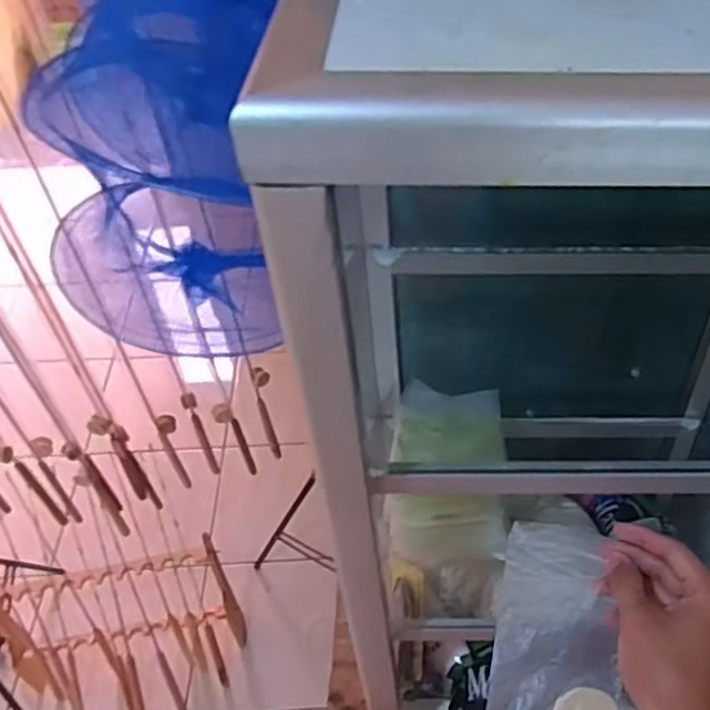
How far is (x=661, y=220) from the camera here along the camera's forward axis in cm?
72.4

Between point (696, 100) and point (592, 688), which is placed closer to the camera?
point (696, 100)

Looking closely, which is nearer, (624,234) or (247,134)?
(247,134)

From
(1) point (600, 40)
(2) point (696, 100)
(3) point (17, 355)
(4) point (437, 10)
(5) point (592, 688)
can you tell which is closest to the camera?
(2) point (696, 100)

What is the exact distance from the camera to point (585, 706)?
0.457 metres

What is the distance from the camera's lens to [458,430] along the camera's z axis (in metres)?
0.646

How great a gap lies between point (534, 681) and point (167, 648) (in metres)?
1.309

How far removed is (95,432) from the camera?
4.319 feet

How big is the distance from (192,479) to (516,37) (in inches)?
49.81

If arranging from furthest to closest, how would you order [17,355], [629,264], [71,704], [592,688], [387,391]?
[71,704], [17,355], [387,391], [629,264], [592,688]

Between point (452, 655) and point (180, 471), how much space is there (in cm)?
86.9

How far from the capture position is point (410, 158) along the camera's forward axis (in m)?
0.285

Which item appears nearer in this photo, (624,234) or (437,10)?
(437,10)

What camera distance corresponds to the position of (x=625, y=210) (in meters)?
0.730

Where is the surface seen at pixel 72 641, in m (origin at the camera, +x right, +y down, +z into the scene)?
(-0.589, 0.613, 1.553)

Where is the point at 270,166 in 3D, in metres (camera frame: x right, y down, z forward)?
(-0.029, -0.067, 0.289)

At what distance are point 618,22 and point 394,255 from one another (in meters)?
0.317

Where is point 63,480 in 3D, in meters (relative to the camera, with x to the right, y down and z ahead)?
(-0.513, 0.235, 1.365)

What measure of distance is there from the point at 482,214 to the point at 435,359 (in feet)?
0.550

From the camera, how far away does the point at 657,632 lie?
0.407m

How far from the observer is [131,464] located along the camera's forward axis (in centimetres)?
139.9

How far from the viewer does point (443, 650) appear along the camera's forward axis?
700mm
